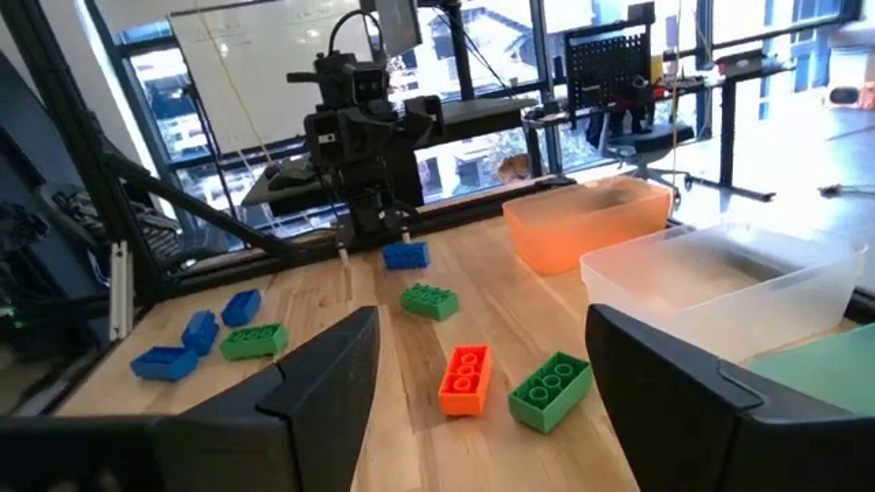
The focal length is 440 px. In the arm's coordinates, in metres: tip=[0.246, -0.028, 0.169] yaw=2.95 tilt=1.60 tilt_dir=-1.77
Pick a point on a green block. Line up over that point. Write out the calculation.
Green block: at (554, 388)
Where the gripper would land: below the picture
Offset right in the picture: about 0.040 m
Offset up in the picture: about 0.177 m
Picture right, in the arm's axes = (cos(yaw), sin(yaw)) = (cos(2.95), sin(2.95)) = (-0.982, 0.190)
Picture up, in the arm's axes = (-sin(yaw), cos(yaw)) = (-0.190, -0.982)
Move = offset right * picture right + offset up * picture up = 0.040 * (-0.982, 0.190) + 0.177 * (-0.190, -0.982) = (-0.073, -0.166) m
Goal = tip + move = (0.246, -0.028) + (-0.073, -0.166) = (0.173, -0.194) m
Distance to move = sqrt((-0.073)^2 + (-0.166)^2) = 0.181 m
Lined up already (within 0.02 m)? 0.181 >= 0.02, so no
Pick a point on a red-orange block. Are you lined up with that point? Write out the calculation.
Red-orange block: at (469, 369)
Where the gripper would land: below the picture
Offset right in the picture: about -0.021 m
Offset up in the picture: about 0.216 m
Picture right, in the arm's axes = (cos(yaw), sin(yaw)) = (cos(2.95), sin(2.95)) = (-0.982, 0.190)
Picture up, in the arm's axes = (-sin(yaw), cos(yaw)) = (-0.190, -0.982)
Move = offset right * picture right + offset up * picture up = -0.021 * (-0.982, 0.190) + 0.216 * (-0.190, -0.982) = (-0.020, -0.216) m
Goal = tip + move = (0.246, -0.028) + (-0.020, -0.216) = (0.226, -0.244) m
Distance to move = sqrt((-0.020)^2 + (-0.216)^2) = 0.217 m
Lined up (within 0.02 m)? 0.217 >= 0.02, so no
